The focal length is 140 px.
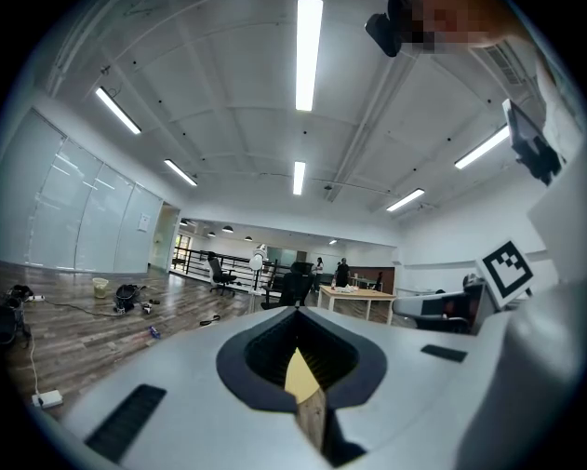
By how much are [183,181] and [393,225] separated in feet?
25.58

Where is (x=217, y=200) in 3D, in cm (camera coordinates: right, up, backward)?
(-272.2, 123.4, -460.5)

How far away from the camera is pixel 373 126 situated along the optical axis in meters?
1.91

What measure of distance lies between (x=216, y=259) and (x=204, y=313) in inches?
74.81

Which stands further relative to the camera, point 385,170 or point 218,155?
point 218,155

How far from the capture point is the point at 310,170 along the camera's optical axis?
11.935 ft

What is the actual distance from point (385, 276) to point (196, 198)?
26.252ft

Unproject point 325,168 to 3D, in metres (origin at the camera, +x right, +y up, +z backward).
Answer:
(0.823, 1.735, -3.434)

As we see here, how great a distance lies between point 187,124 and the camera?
235.5 cm

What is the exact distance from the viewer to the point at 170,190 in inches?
146.49

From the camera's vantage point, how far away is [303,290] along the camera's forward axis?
5.781 feet

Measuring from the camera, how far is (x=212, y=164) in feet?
12.73

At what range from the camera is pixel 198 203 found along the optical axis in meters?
4.60

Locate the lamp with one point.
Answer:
(258, 258)

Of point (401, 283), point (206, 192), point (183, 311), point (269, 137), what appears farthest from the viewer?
point (206, 192)

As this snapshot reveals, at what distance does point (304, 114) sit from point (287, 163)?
4.902ft

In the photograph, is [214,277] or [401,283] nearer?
[214,277]

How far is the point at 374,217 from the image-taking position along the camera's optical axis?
4541 millimetres
